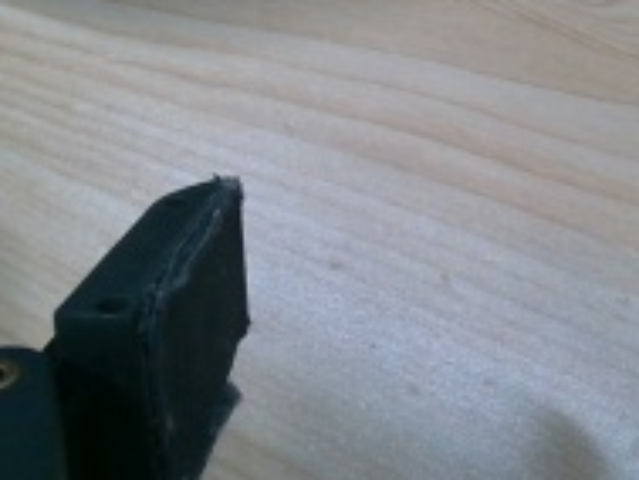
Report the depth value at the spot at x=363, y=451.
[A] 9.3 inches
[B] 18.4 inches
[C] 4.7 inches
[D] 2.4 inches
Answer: C
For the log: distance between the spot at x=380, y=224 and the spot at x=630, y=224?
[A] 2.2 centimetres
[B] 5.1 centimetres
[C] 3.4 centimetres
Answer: B
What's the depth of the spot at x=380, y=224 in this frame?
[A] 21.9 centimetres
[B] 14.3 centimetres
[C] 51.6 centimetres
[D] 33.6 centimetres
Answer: B
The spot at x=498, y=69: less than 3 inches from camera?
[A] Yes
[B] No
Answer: B
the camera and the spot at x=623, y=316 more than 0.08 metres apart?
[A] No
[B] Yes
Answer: B
